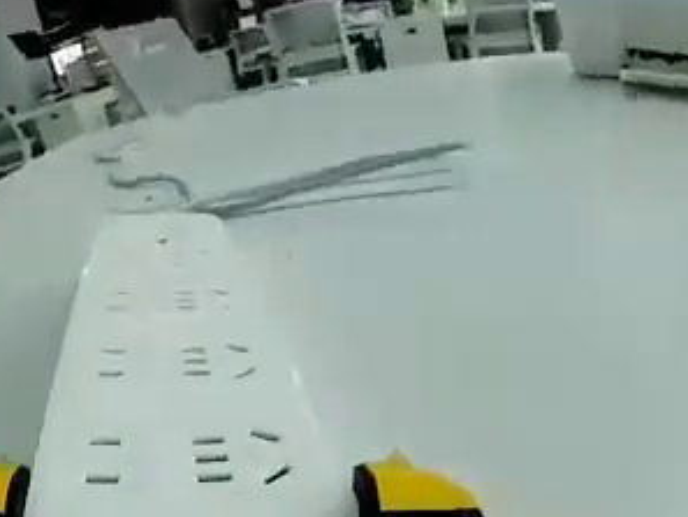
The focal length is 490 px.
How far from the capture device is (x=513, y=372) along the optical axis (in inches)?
6.89

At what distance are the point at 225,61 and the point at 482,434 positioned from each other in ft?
17.990

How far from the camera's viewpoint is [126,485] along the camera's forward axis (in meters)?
0.082

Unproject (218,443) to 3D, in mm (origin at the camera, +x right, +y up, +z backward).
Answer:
(-25, -41, -99)

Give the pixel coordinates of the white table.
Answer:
(656, 311)

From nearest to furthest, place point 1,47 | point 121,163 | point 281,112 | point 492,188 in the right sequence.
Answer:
1. point 492,188
2. point 121,163
3. point 281,112
4. point 1,47

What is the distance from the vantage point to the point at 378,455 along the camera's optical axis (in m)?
0.151

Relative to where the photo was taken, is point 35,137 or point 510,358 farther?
point 35,137

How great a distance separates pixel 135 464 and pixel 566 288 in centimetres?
19.6

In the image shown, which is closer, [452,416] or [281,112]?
[452,416]

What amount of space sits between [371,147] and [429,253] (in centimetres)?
21.1

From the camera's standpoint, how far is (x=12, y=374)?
205 millimetres

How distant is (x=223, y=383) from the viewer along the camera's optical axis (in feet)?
0.396

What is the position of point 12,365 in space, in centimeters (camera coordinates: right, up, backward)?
(-17.3, -6.0, -21.3)

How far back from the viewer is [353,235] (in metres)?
0.294

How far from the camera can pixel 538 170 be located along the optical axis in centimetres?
34.3

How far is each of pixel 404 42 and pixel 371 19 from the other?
33.7 centimetres

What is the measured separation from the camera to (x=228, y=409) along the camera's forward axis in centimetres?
11.2

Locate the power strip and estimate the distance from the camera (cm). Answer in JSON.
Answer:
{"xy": [188, 392], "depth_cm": 11.4}
